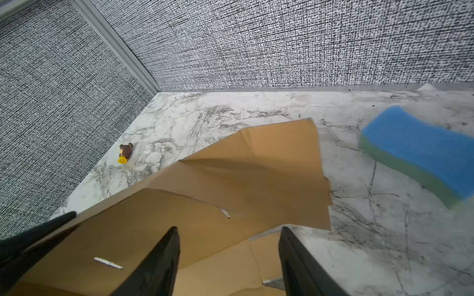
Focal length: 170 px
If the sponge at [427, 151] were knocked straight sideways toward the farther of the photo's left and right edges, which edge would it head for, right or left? left
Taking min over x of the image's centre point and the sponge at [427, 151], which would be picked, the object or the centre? the centre
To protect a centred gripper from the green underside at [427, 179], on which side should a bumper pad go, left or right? right
